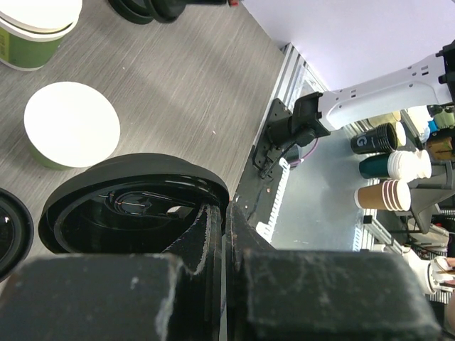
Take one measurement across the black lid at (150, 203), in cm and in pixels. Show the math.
Physical size ≈ 8.6 cm
Edges: (45, 203), (227, 203)
Size in pixels = 227 − 45 = 182 px
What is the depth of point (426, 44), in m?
0.673
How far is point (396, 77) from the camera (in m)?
0.432
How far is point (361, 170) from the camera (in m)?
0.916
